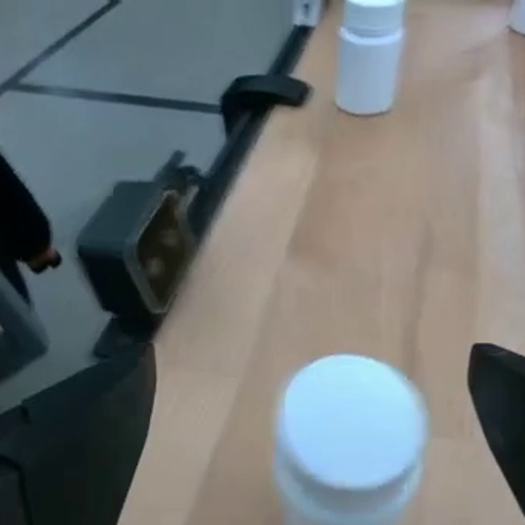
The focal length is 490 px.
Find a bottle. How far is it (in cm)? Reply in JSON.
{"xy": [371, 32], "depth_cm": 29.6}
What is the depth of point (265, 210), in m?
0.28
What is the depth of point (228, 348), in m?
0.22
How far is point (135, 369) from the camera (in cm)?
9.2
